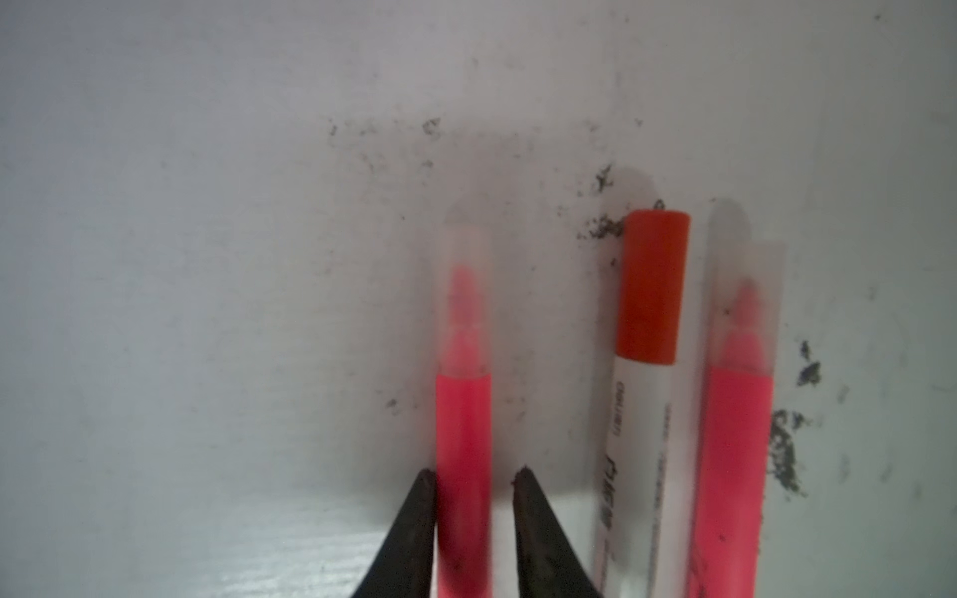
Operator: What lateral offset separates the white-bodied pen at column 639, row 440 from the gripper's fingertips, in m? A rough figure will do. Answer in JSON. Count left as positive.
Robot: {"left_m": -0.05}
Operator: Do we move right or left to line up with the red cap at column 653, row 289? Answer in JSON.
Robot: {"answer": "right"}
